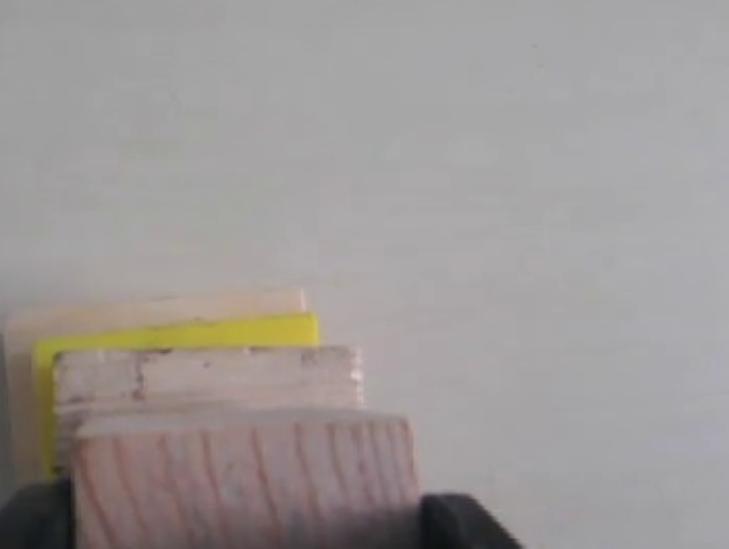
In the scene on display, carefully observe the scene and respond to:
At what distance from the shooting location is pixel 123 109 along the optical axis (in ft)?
1.142

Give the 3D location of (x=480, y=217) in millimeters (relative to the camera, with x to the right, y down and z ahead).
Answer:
(41, -21, 376)

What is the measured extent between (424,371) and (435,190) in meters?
0.065

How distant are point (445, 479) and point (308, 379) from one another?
8.32 inches

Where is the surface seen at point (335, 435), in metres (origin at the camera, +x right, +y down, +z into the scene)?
(-0.003, 0.017, 0.111)

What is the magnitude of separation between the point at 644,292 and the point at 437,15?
0.126m

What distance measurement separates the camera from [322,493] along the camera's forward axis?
0.108 meters

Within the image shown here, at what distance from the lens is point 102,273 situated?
340 millimetres

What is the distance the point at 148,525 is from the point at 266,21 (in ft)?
0.938

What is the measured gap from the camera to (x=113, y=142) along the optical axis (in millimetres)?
346

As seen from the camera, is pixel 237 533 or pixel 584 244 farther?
pixel 584 244

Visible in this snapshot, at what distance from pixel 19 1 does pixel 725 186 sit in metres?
0.265

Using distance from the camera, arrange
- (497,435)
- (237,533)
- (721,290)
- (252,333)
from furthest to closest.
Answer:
(721,290) → (497,435) → (252,333) → (237,533)

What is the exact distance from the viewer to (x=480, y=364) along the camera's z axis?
1.216 feet

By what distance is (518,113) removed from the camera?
0.384 m

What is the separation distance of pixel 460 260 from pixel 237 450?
27.0 cm

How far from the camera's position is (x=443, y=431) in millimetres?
364

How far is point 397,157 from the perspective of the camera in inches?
14.60

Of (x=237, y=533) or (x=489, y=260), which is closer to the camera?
(x=237, y=533)

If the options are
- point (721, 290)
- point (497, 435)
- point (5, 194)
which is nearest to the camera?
point (5, 194)

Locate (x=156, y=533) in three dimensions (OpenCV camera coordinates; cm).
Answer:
(-2.1, 2.7, 10.3)

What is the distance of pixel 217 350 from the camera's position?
0.524 ft

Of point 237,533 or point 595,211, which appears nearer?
point 237,533
